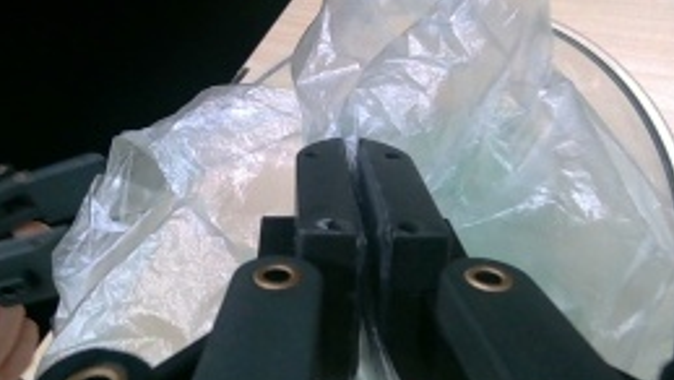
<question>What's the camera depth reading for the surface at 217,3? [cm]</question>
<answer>From the viewpoint of this photo, the surface at 217,3 is 111.5 centimetres away.</answer>
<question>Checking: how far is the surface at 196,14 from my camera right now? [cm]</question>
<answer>The depth of the surface at 196,14 is 109.5 centimetres.</answer>
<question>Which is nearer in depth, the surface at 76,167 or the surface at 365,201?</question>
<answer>In the depth comparison of the surface at 76,167 and the surface at 365,201, the closer one is the surface at 365,201.</answer>
